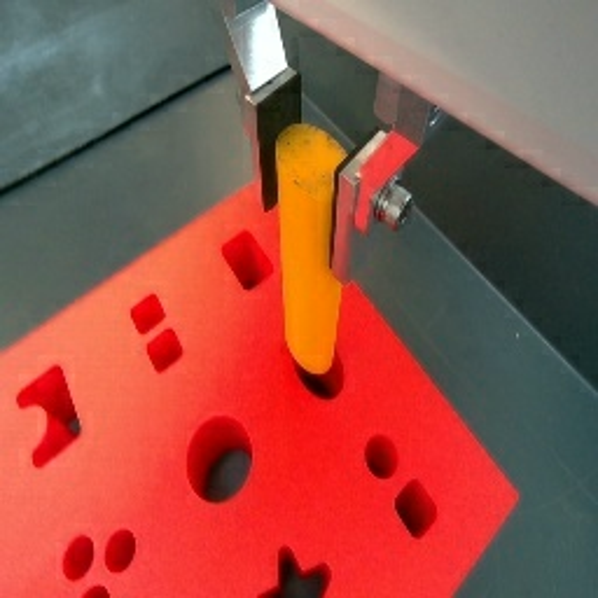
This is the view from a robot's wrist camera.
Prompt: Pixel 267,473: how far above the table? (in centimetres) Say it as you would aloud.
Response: five centimetres

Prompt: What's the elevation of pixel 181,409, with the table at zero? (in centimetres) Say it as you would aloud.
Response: five centimetres

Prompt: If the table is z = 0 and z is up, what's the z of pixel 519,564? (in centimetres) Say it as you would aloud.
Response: zero centimetres

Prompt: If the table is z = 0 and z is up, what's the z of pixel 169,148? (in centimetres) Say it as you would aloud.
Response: zero centimetres

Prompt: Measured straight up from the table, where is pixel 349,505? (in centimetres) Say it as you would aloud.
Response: five centimetres

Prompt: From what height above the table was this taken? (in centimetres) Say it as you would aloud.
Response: twenty-five centimetres

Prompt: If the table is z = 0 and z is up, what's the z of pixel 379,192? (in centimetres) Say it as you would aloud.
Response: seventeen centimetres

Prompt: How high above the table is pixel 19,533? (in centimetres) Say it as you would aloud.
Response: five centimetres

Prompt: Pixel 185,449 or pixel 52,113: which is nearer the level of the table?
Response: pixel 52,113

